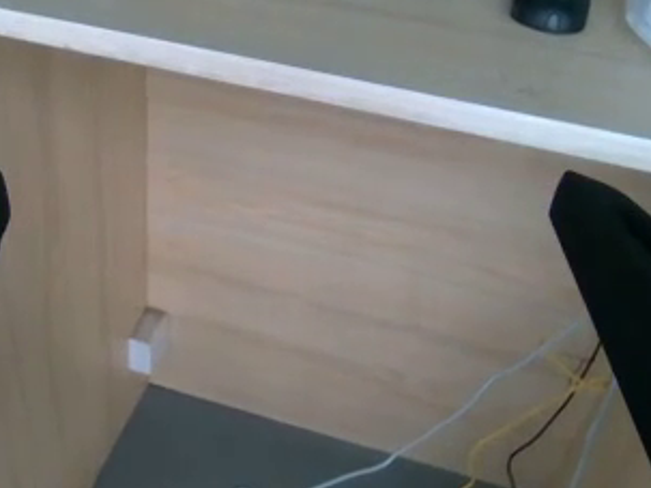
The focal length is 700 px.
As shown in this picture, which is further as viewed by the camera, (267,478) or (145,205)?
(267,478)

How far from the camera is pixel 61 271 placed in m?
0.82

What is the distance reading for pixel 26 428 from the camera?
0.85 m

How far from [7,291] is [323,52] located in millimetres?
487

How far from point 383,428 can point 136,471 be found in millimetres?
426

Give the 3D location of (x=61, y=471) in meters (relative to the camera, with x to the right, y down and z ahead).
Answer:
(-0.393, 0.338, 1.004)

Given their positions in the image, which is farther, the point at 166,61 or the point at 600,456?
the point at 600,456

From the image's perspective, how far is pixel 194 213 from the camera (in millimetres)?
1035

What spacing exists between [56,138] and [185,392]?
2.235 ft

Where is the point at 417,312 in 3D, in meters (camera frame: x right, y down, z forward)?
(0.131, 0.101, 1.069)

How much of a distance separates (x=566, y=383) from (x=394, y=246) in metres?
0.33

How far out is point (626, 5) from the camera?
0.55 meters

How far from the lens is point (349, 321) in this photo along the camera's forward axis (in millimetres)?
1104

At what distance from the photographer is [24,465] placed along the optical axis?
878 millimetres

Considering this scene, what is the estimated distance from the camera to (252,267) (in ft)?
3.53

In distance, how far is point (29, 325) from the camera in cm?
78.3

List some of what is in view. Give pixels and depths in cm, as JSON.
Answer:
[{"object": "counter", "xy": [192, 16], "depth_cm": 42.7}]

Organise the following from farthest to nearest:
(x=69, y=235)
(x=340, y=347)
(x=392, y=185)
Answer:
(x=340, y=347)
(x=392, y=185)
(x=69, y=235)
